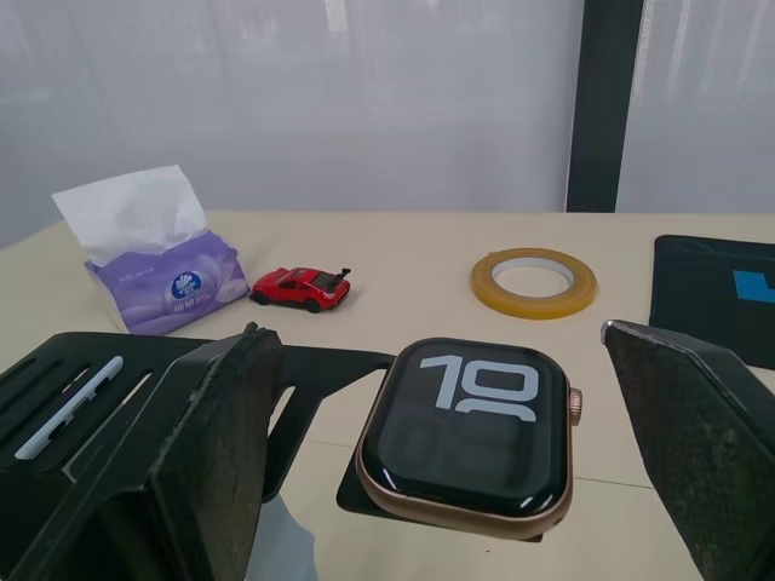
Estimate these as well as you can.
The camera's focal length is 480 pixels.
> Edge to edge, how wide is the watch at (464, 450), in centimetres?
4 cm
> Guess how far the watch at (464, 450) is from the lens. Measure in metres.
0.08 m
